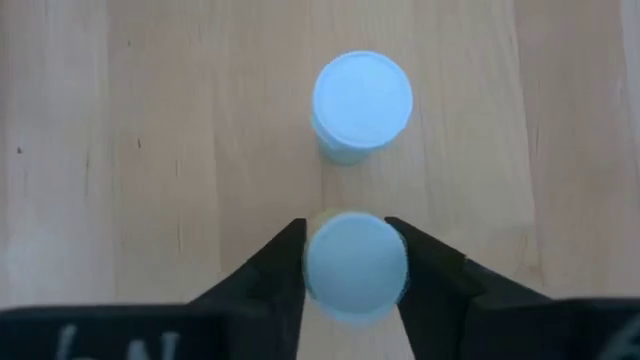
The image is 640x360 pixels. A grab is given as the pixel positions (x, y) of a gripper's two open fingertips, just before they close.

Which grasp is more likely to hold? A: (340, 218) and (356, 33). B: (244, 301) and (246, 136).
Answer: A

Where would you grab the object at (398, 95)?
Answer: [[288, 99], [416, 149]]

